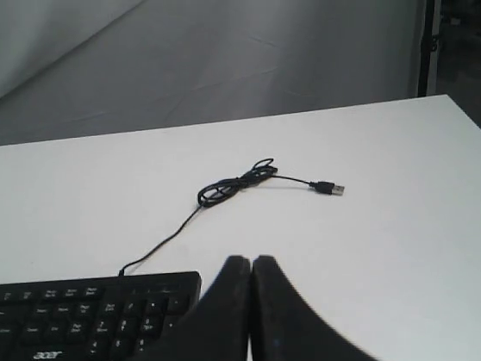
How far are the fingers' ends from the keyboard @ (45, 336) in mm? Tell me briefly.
The gap between the jaw tips and the keyboard @ (45, 336) is about 297 millimeters.
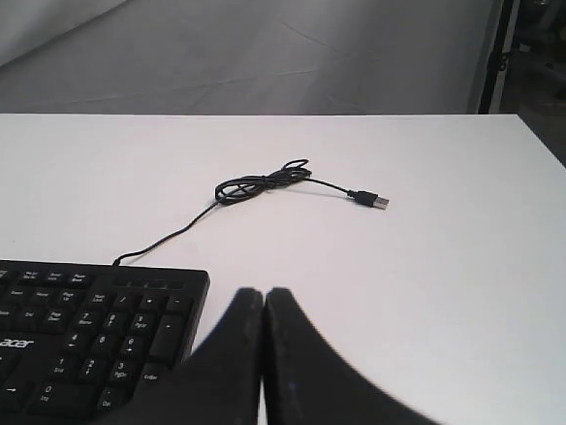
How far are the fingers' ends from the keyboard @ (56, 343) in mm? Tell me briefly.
The gap between the jaw tips and the keyboard @ (56, 343) is about 241 millimeters.
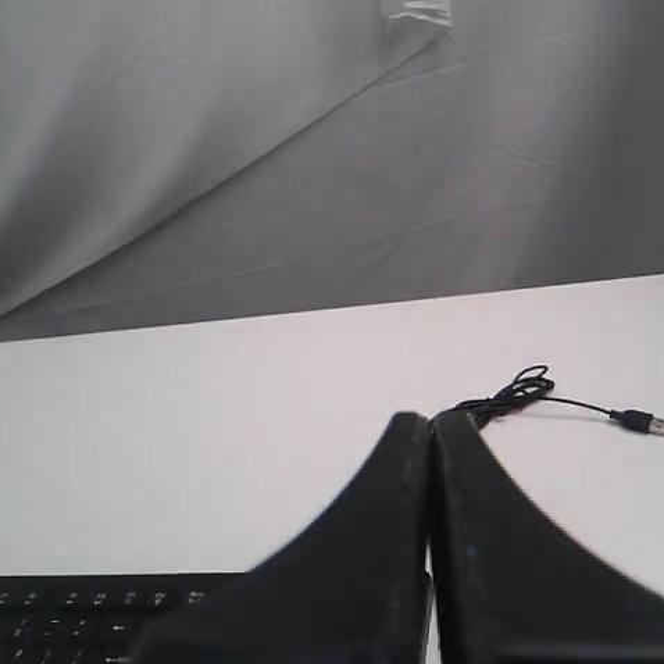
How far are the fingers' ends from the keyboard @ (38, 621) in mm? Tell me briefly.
The gap between the jaw tips and the keyboard @ (38, 621) is about 387 millimeters.
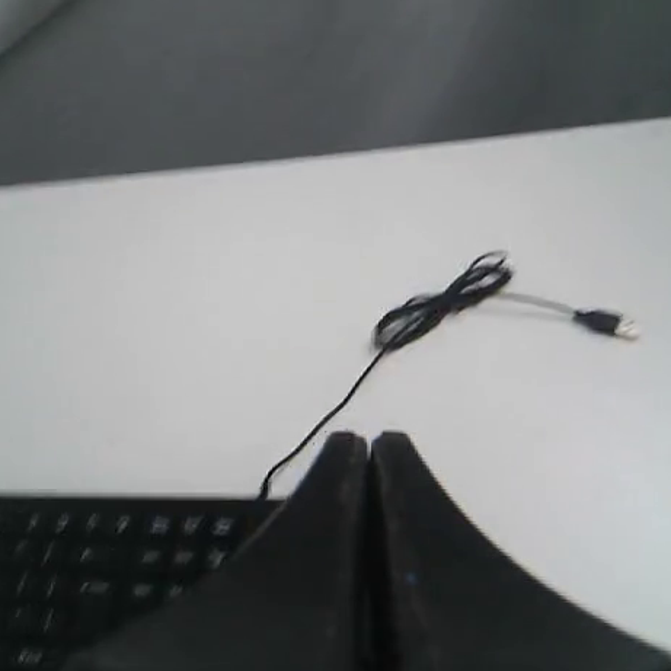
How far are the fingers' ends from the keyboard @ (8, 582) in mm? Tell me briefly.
The gap between the jaw tips and the keyboard @ (8, 582) is about 367 millimeters.
